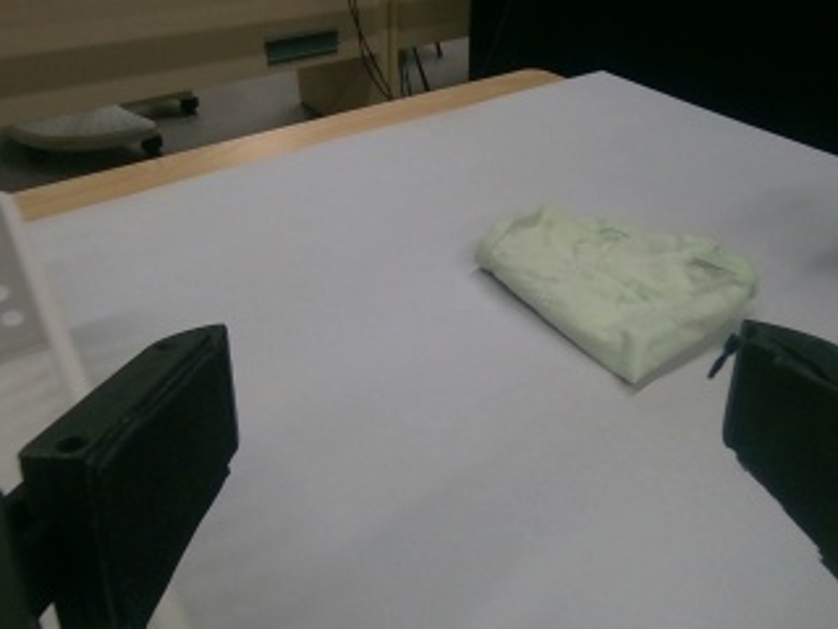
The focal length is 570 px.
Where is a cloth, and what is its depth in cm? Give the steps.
Location: (637, 292)
Edges: (540, 208), (705, 337)
Size in the image = sqrt((705 - 540)^2 + (337 - 208)^2) = 209 px
Real size ≈ 12.8 cm
Depth = focal length * real size / size in the image = 570 * 12.8 / 209 = 34.9 cm
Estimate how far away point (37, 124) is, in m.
1.649
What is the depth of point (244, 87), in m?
2.224
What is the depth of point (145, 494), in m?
0.068
